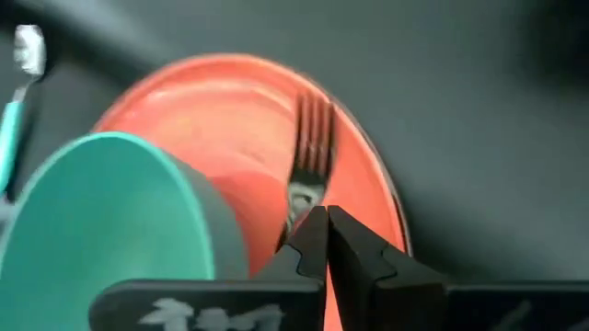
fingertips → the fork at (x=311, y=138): 2.7 inches.
